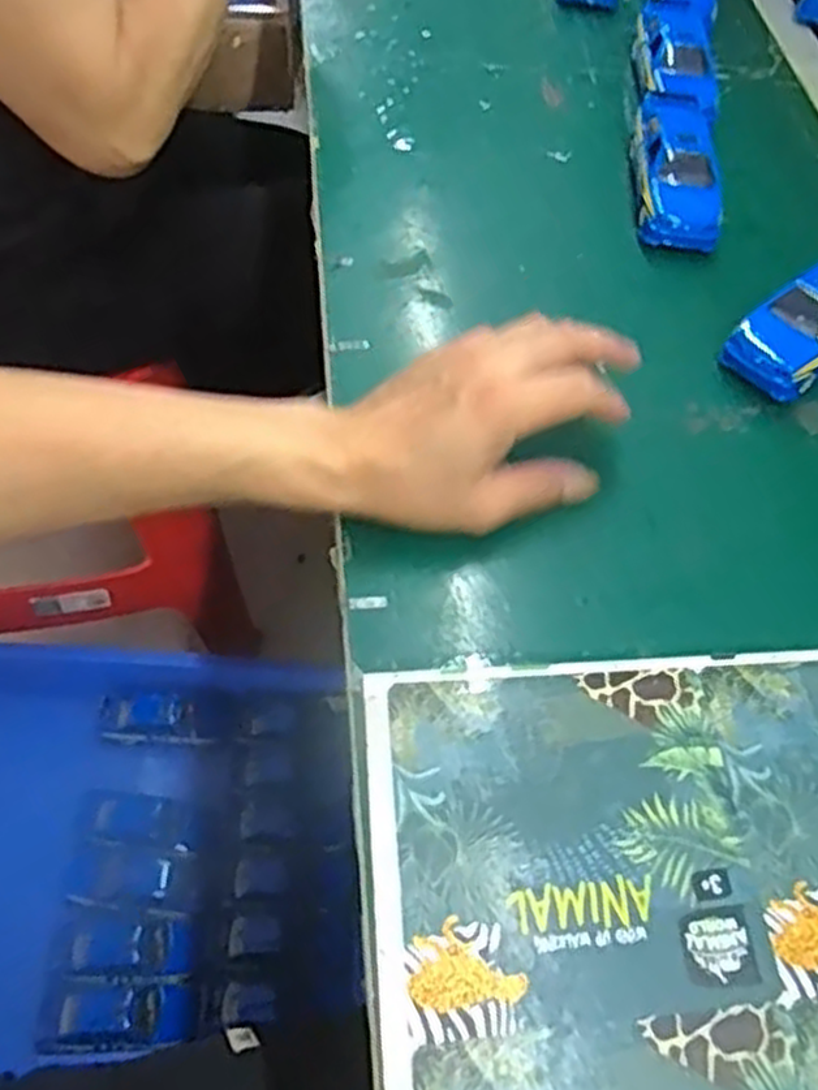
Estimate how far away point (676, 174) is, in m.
0.616
